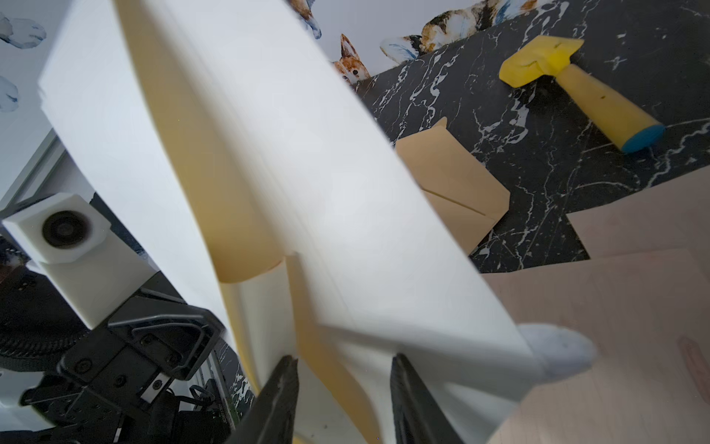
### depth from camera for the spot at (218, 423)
42.3 cm

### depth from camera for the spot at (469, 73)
38.6 cm

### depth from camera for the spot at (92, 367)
14.2 cm

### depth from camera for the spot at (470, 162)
28.2 cm

